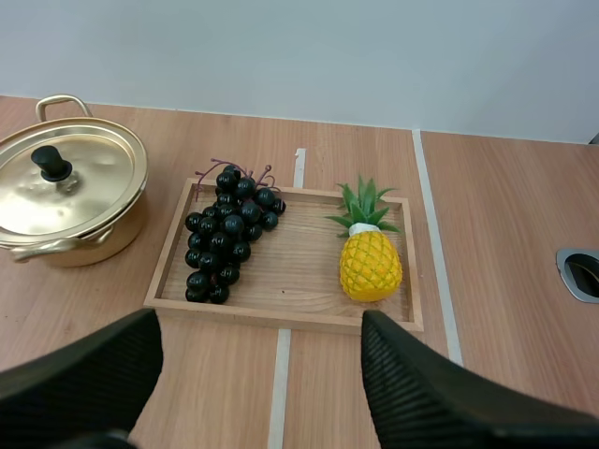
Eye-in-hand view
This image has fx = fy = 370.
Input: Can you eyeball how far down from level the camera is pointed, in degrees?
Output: 55°.
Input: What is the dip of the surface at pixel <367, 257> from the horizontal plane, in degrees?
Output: 17°.
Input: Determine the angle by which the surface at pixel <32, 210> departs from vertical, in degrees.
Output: 83°.
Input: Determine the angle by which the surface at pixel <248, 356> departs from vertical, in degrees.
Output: 90°.
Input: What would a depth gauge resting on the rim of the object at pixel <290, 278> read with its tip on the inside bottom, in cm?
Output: 1.6 centimeters.
